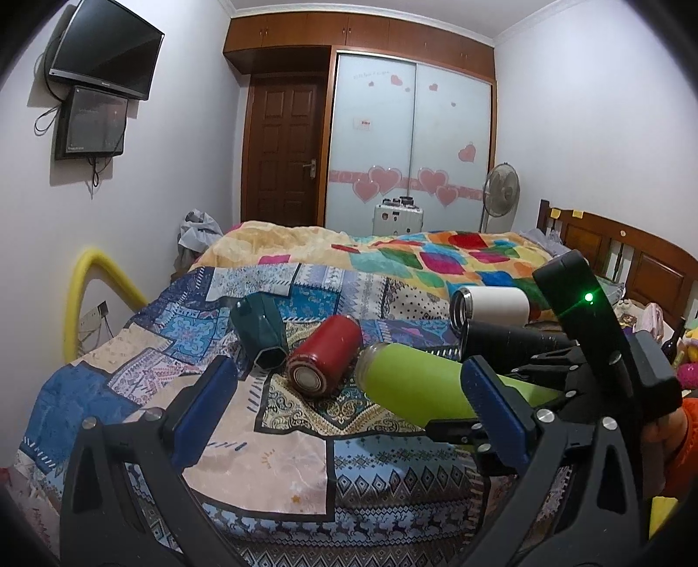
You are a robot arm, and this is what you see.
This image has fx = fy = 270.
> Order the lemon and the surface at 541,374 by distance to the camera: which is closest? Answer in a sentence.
The camera can't see the lemon from here.
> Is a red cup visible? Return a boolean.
True
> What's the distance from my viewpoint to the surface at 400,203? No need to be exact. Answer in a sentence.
The camera sees the surface at 400,203 at a depth of 1991mm.
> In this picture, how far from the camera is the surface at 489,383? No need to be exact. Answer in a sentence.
Relative to the camera, the surface at 489,383 sits at a depth of 86mm.
